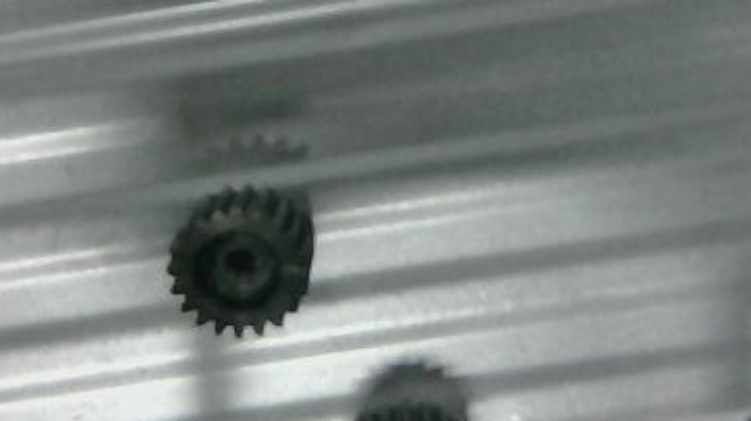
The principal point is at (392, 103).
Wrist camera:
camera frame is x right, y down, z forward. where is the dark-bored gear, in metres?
(-0.023, 0.023, 0.144)

